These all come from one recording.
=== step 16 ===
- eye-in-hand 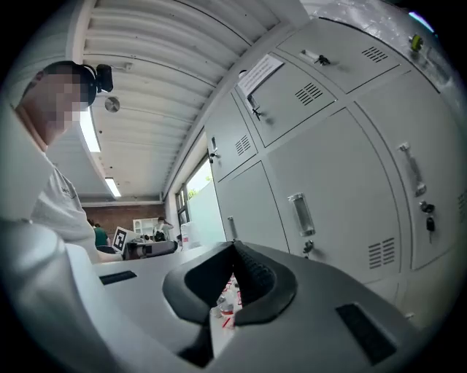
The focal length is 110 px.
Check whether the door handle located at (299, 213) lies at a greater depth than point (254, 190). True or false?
False.

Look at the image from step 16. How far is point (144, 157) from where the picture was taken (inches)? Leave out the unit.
80.4

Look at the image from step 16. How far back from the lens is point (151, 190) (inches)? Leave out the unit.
143.1

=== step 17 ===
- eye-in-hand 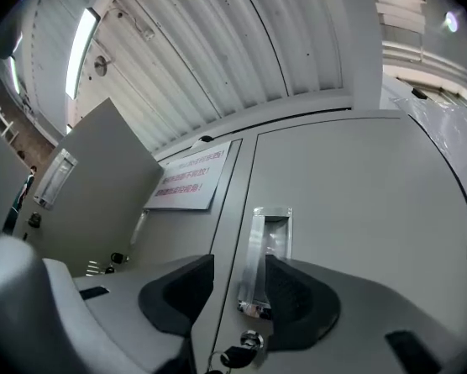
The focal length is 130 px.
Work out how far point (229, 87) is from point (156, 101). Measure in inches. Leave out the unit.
35.8

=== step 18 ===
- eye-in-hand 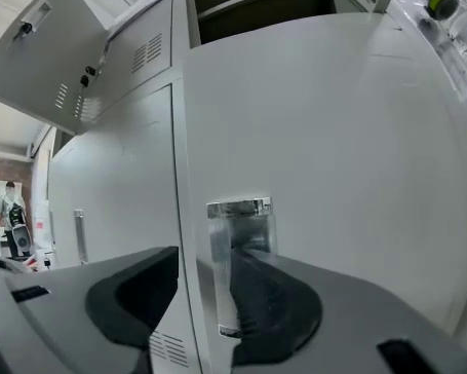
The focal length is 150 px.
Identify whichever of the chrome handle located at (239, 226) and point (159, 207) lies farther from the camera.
point (159, 207)

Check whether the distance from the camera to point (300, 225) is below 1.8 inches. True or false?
False.

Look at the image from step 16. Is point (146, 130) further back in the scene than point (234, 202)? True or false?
True.

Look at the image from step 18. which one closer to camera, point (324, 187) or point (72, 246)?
point (324, 187)

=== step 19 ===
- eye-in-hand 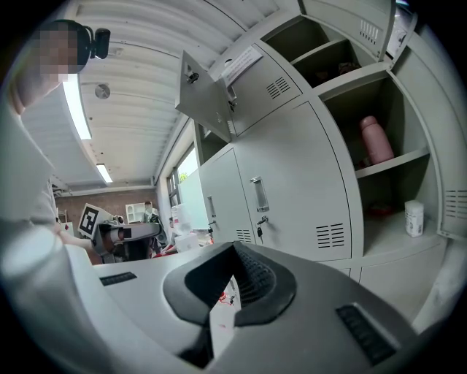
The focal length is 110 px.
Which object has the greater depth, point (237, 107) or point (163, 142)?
point (163, 142)

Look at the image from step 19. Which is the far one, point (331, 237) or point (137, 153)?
point (137, 153)

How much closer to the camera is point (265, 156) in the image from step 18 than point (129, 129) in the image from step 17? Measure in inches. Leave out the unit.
5.5

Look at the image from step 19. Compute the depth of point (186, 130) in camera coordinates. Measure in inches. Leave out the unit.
70.7

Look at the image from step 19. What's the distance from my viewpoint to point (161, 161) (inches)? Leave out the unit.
109.6

